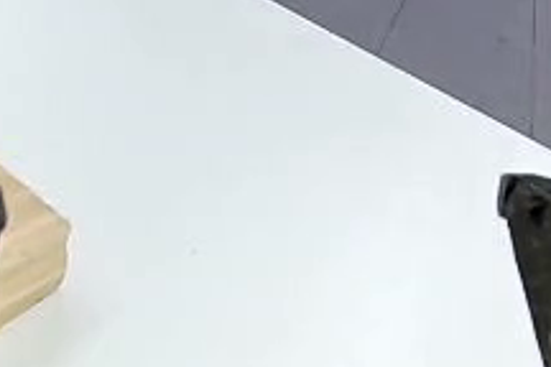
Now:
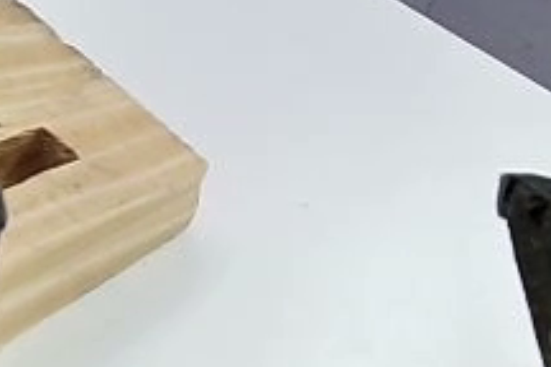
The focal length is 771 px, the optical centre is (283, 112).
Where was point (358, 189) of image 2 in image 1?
[252, 231]
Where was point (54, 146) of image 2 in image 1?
out of view
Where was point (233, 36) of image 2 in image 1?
[133, 80]
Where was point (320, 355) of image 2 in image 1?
out of view
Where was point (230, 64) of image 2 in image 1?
[128, 110]
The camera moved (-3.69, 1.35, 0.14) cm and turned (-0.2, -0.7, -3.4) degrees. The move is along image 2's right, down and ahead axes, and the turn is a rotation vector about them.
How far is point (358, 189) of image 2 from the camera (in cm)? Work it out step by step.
Match in image 1: (252, 231)
Lens distortion: small
With the camera's turn undone = (252, 231) rotated by (0.2, 0.7, 3.4) degrees = (255, 226)
Parallax in x = 255 - 358 = -103 px
Pixels from centre = 255 - 283 = -28 px
Depth = (focal length * move right - pixels from centre * move ahead) / parallax = (771 * (-3.69) - (-28) * 0.14) / (-103) = (-2844.99 - (-3.92)) / (-103) = -2841.07 / (-103) = 27.6 cm
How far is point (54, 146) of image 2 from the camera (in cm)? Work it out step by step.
Match in image 1: out of view, so can't triangulate
Estimated depth: about 18.9 cm
